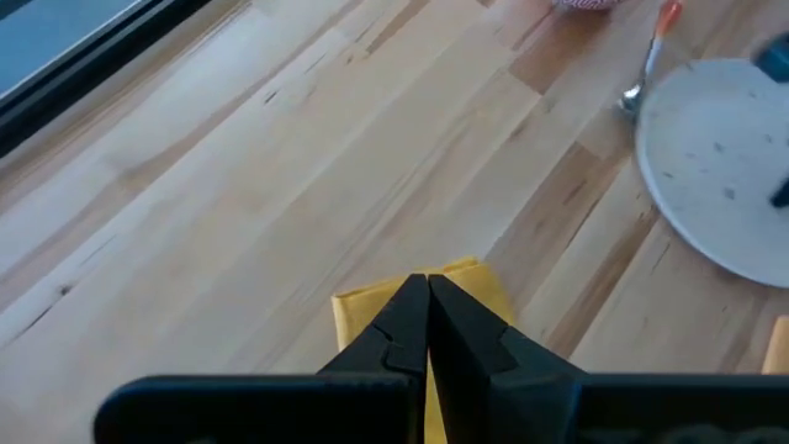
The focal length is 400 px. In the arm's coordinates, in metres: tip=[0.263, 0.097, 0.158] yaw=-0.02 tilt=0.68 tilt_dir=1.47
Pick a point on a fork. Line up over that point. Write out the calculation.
Fork: pixel (651, 56)
Spot straight below the gripper: (397, 336)
Offset right in the picture: about 0.234 m
Offset up in the picture: about 0.249 m
Picture right, in the arm's axes = (cos(yaw), sin(yaw)) = (cos(-0.02), sin(-0.02)) = (1.000, -0.020)
Picture up, in the arm's axes = (-sin(yaw), cos(yaw)) = (0.020, 1.000)
Move = offset right * picture right + offset up * picture up = 0.234 * (1.000, -0.020) + 0.249 * (0.020, 1.000) = (0.239, 0.244) m
New position = tip + move = (0.263, 0.097) + (0.239, 0.244) = (0.502, 0.341) m
Length of the move = sqrt(0.239^2 + 0.244^2) = 0.342 m
Lined up before the move (within 0.02 m)? 0.342 >= 0.02, so no
